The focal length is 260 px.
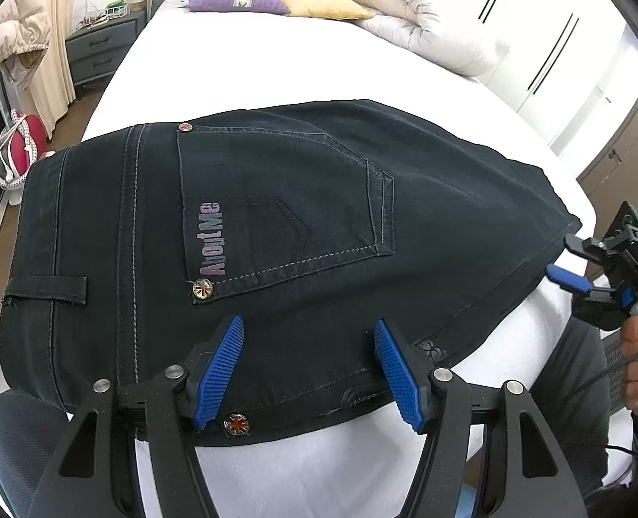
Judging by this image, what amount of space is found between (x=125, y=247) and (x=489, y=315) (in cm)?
21.8

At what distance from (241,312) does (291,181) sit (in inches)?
3.29

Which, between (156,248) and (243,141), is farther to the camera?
(243,141)

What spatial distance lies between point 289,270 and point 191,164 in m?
0.087

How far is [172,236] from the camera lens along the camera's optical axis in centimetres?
11.8

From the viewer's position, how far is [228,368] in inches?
3.48

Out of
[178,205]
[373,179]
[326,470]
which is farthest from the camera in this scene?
[373,179]

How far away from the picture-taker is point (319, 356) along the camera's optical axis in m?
0.114

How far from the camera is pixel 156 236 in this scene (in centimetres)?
11.4

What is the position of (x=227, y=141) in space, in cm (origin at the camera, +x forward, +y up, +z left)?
(15.4, 7.8, 6.0)

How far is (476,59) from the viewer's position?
828 millimetres

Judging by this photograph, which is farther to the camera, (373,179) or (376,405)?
(373,179)

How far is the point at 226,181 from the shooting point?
13.9 cm

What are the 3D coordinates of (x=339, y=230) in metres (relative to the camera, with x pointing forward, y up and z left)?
(0.148, 0.016, -0.011)

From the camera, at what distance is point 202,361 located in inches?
3.00

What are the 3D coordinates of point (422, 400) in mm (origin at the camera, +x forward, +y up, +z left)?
(66, -42, -31)

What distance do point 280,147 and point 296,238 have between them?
0.069 metres

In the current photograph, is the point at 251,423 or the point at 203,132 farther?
the point at 203,132

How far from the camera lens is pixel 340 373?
0.112 metres

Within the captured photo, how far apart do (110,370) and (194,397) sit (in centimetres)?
5.7

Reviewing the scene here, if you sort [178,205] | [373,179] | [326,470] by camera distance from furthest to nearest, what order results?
[373,179], [178,205], [326,470]

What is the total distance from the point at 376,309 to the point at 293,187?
83 millimetres

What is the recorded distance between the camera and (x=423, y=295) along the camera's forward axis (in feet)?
0.470
